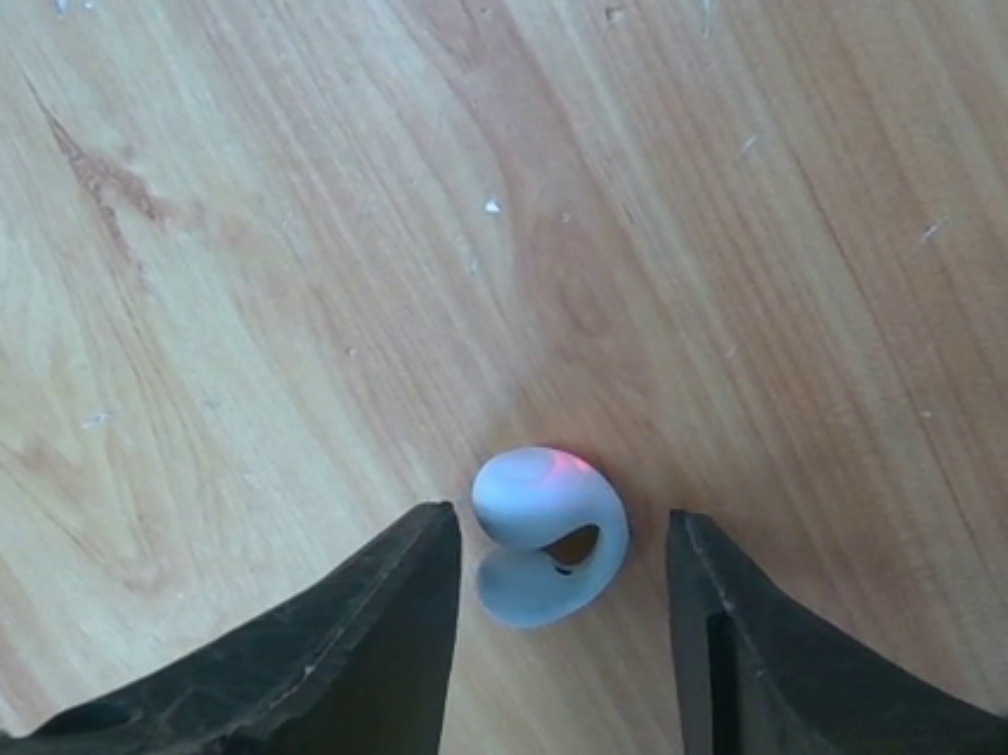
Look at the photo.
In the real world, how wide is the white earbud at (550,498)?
I'd put it at 2cm.
